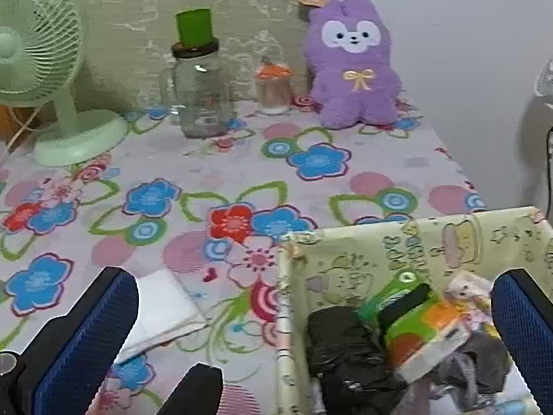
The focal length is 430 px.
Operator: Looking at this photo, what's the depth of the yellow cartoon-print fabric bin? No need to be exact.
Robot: Roughly 296mm.
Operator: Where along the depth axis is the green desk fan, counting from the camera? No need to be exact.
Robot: The green desk fan sits about 428mm away.
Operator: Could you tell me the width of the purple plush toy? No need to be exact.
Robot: I'd say 121mm.
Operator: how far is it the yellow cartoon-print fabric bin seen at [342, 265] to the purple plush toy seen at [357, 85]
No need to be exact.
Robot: About 371mm.
